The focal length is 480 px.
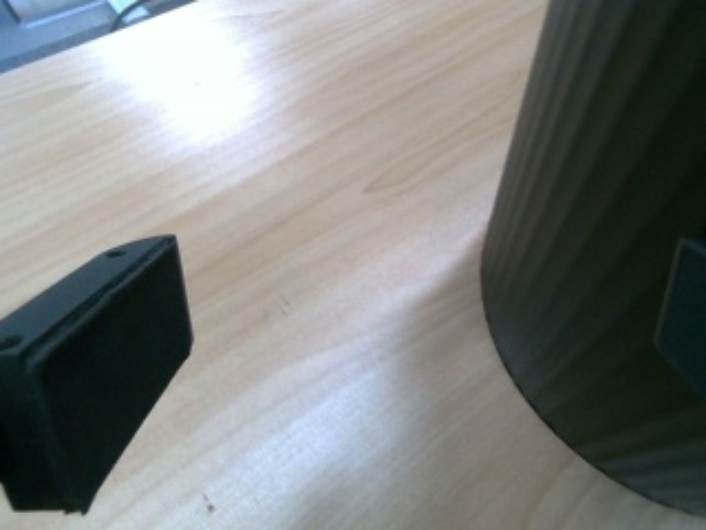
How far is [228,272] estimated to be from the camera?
23.7cm

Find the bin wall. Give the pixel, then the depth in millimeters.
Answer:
[616, 166], 96 millimeters

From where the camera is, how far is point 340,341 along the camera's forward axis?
8.55 inches

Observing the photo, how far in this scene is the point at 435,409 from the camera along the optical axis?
199 millimetres

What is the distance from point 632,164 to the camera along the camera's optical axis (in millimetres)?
92

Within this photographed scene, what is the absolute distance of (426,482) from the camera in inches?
7.30

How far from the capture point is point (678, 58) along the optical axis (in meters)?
0.075

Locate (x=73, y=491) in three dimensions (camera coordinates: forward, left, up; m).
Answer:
(0.063, 0.035, -0.028)

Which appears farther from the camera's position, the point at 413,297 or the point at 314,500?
the point at 413,297

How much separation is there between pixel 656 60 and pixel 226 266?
0.200m

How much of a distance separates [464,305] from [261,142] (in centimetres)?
14.9

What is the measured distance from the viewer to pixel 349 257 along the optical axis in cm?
23.9

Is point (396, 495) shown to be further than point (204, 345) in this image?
No

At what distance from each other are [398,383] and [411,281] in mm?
51

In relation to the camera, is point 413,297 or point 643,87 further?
point 413,297

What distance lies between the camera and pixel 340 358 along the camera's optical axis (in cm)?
21.3

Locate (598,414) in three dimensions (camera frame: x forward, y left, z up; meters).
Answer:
(0.160, -0.086, -0.052)

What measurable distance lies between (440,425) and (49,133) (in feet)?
0.877
